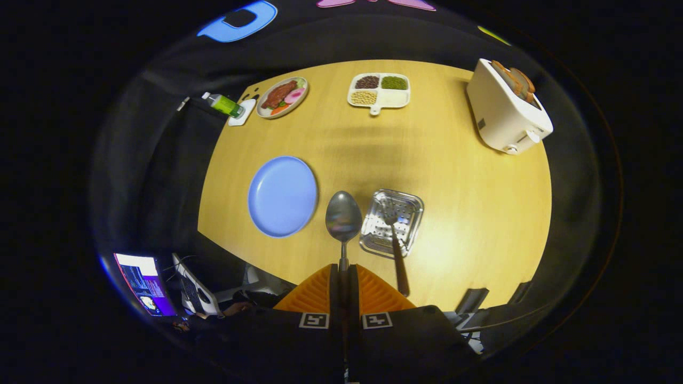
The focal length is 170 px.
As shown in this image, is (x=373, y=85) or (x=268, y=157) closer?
(x=373, y=85)

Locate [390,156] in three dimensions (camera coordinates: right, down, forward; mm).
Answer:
(91, -99, 336)

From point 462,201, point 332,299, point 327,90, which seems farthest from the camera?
point 327,90

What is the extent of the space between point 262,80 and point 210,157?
0.619 metres

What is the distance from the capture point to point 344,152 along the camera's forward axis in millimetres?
373

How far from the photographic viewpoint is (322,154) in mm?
393

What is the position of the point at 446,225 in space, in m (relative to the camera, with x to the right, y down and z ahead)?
(0.184, 0.056, 0.280)

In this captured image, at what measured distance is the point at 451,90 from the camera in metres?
0.303

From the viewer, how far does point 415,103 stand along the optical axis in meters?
0.332

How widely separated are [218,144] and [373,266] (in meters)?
0.801

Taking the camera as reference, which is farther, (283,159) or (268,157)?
(268,157)

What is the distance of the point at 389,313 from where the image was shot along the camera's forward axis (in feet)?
0.215

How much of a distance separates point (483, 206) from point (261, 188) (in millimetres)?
517

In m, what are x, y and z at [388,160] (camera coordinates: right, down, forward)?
(0.086, -0.088, 0.336)

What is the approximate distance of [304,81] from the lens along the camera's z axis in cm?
45.0

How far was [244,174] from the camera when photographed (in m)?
0.481

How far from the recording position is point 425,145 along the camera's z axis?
0.315 m

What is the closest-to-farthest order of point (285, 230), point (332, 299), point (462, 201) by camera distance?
point (332, 299), point (462, 201), point (285, 230)

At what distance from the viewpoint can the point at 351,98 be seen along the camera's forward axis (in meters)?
0.377

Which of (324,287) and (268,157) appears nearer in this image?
(324,287)

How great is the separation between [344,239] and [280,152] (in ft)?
1.266

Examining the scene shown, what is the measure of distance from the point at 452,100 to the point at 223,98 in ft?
2.461

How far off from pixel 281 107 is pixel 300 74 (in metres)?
0.236
